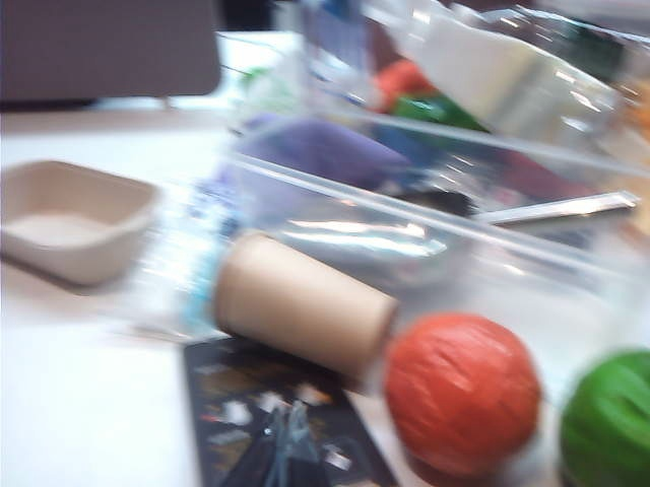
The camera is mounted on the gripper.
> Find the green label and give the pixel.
There isn't a green label in this view.
